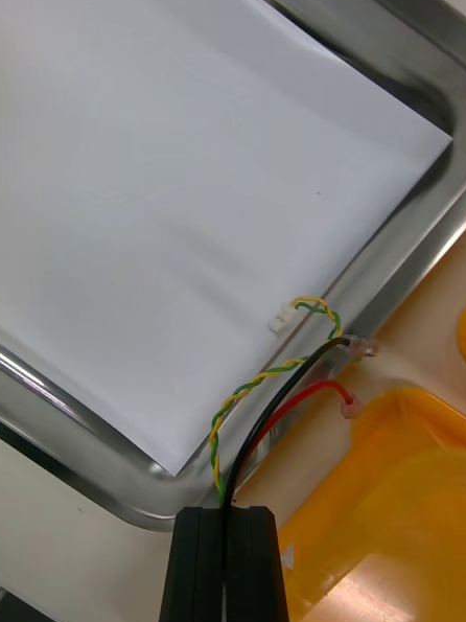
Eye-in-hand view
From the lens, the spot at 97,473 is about 211 mm away.
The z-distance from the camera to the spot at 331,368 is 177 mm.
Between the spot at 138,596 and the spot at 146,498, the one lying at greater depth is the spot at 138,596.
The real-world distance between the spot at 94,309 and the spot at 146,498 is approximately 102 mm.
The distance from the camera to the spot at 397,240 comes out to 172 mm.
